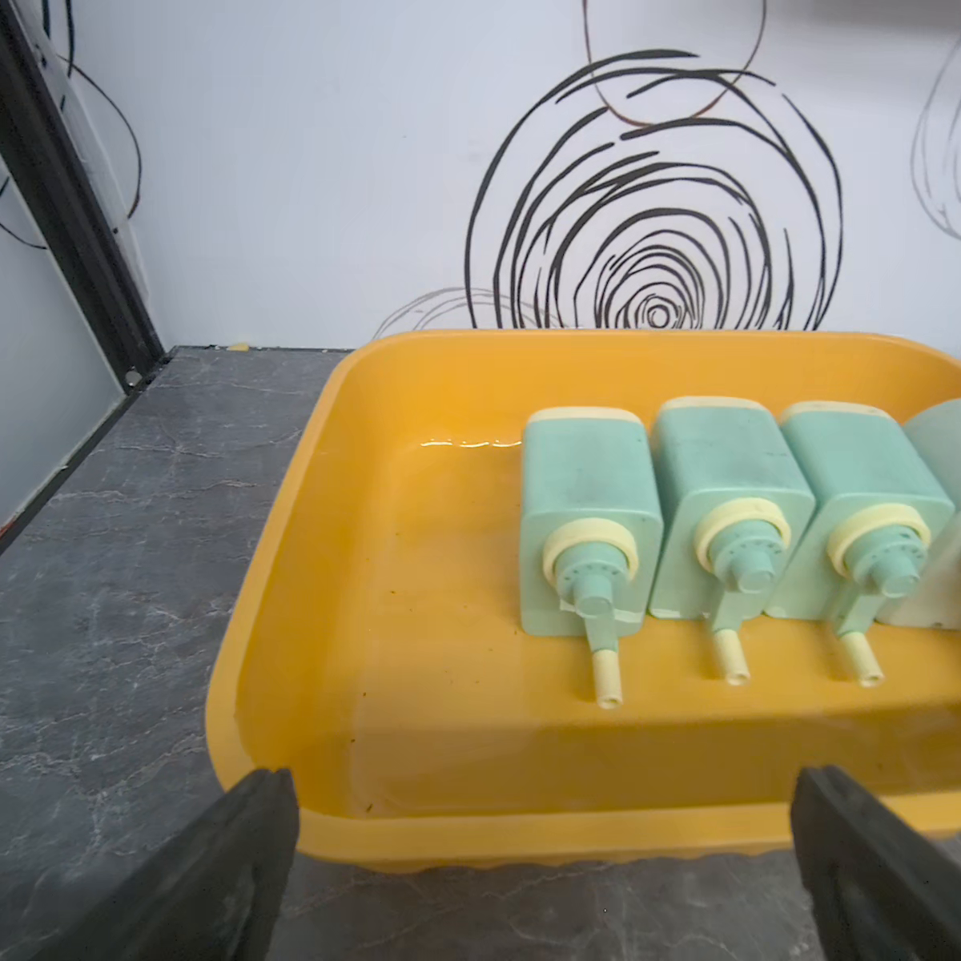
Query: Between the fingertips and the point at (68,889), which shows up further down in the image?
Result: the point at (68,889)
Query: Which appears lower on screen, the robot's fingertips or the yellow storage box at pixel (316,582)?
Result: the robot's fingertips
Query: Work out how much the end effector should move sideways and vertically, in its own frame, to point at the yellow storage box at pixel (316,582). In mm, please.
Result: left by 91 mm, then down by 44 mm
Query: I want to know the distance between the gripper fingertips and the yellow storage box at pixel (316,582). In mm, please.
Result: 154 mm
